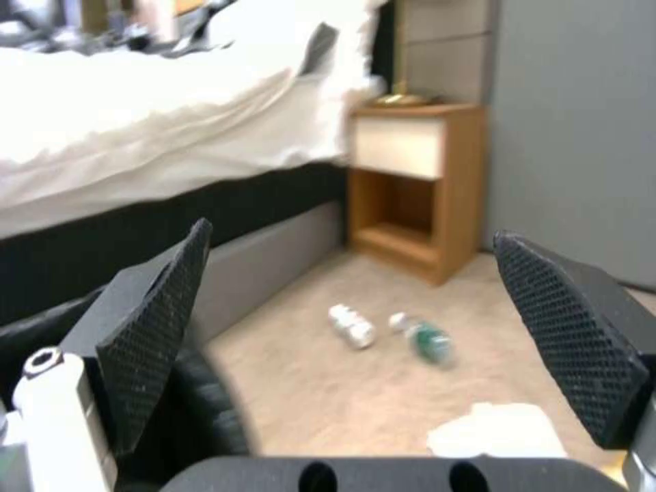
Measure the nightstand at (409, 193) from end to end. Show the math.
True size ≈ 50.9 cm
Endpoints: (348, 193), (483, 195)
Size in pixels = √((483 - 348)² + (195 - 193)²) = 135 px
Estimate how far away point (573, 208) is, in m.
1.13
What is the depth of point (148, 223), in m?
0.78
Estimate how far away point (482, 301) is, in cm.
104.1
